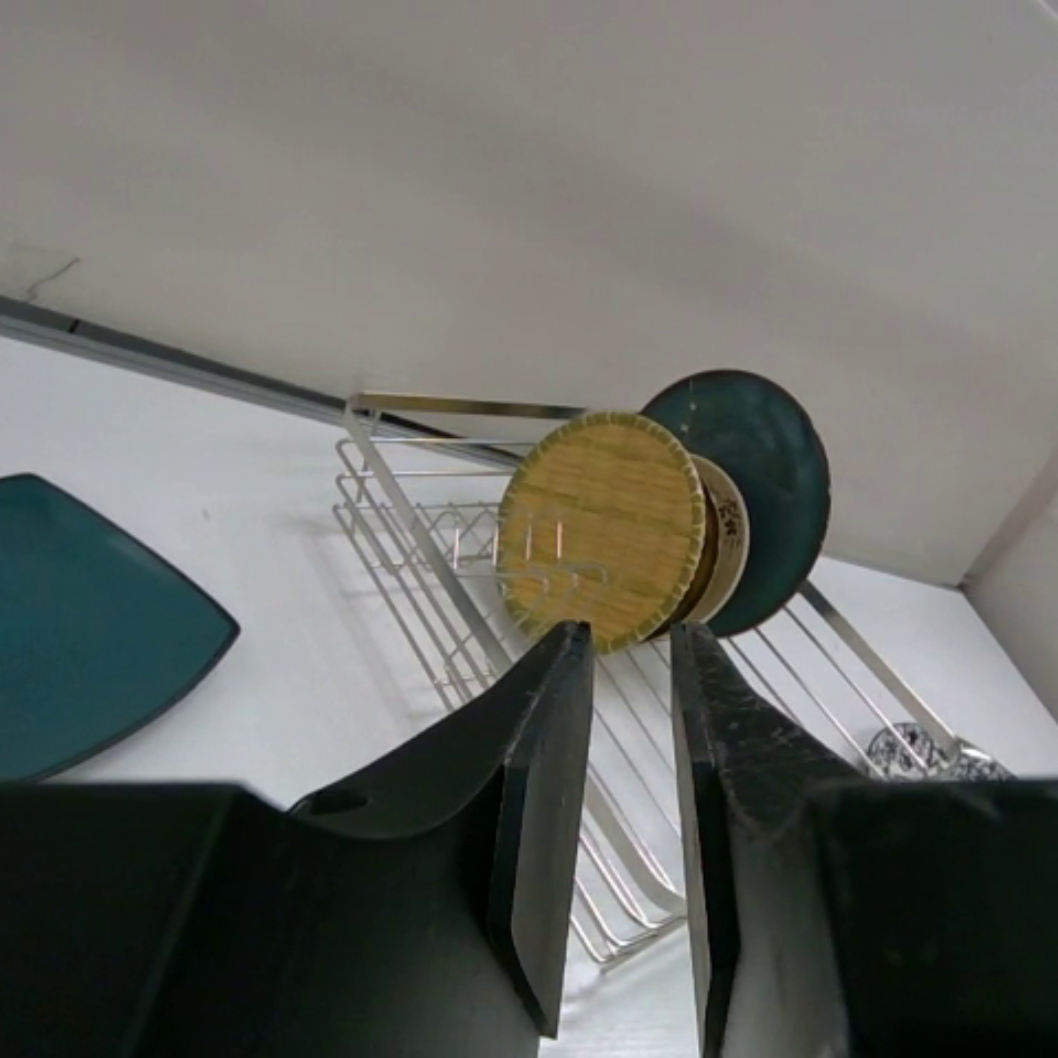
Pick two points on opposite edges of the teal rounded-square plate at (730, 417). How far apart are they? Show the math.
Actual size: about 18.7 cm
Edges: (714, 371), (786, 600)
Size in the image = sqrt((786 - 714)^2 + (600 - 371)^2) = 240 px
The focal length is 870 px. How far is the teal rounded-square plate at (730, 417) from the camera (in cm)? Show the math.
Depth = focal length * actual size / size in the image = 870 * 18.7 / 240 = 67.8 cm
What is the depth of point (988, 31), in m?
0.712
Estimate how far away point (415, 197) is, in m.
0.675
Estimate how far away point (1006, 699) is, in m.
0.947
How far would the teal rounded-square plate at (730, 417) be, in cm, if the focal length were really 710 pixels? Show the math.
Depth = focal length * actual size / size in the image = 710 * 18.7 / 240 = 55.3 cm
